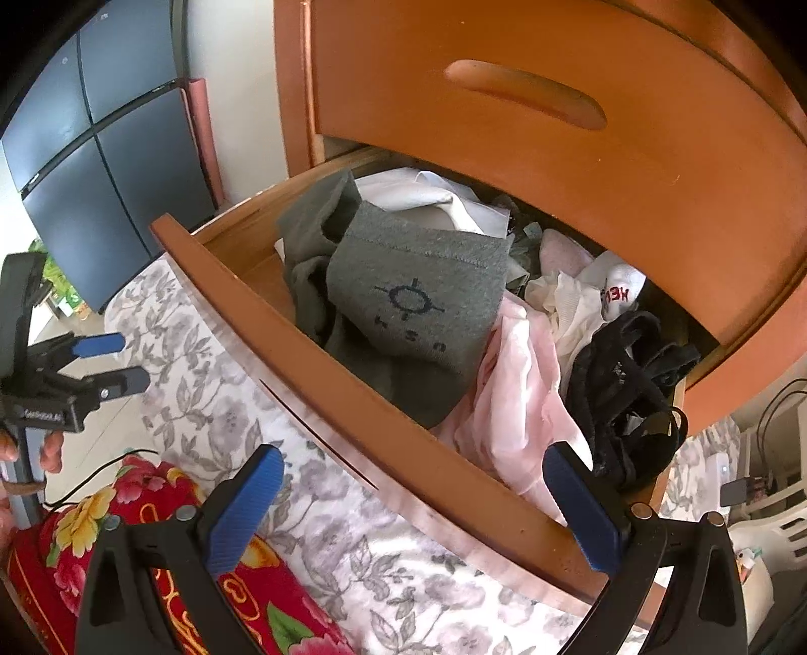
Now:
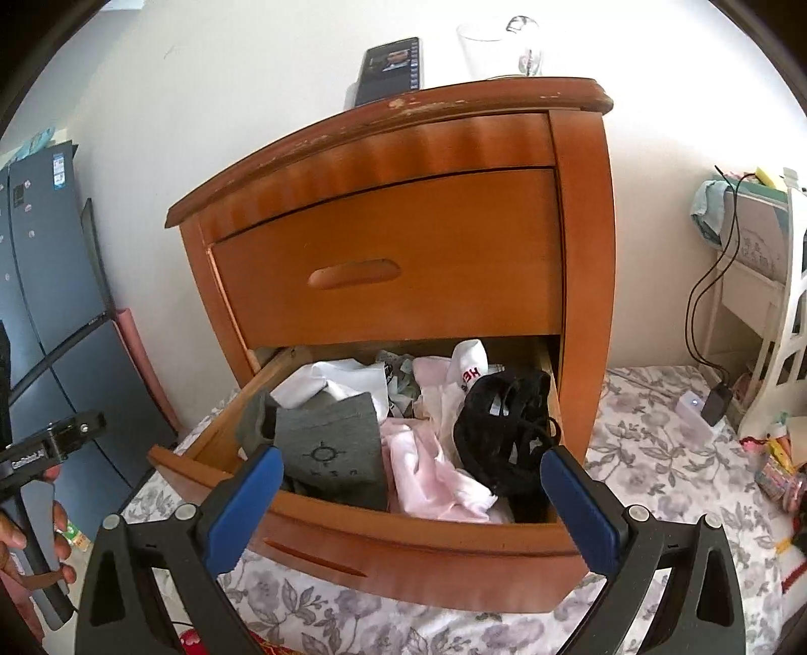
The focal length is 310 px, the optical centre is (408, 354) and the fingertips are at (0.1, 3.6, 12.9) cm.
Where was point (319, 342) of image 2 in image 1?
[420, 155]
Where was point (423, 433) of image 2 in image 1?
[538, 333]
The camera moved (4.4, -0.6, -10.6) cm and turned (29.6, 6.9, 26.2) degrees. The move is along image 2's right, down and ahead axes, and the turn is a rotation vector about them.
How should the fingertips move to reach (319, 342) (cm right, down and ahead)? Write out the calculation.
Match in image 1: (420, 155)
Lens distortion: too large to triangulate
Depth ≈ 33.9 cm
Right of the camera ≈ -10.0 cm
Down from the camera ≈ -1.4 cm
From the fingertips = (right, down, depth) − fingertips = (-10.0, -1.4, 33.9) − (0.1, 3.6, 12.9) = (-10.1, -5.0, 21.0) cm
Between the fingers? no
